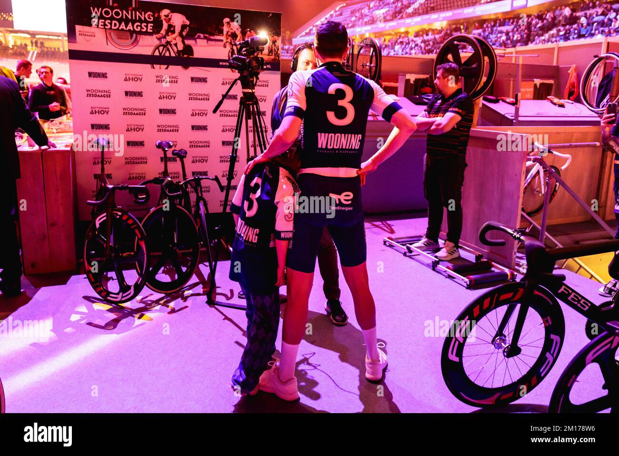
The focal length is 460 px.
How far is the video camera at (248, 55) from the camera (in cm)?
325.2
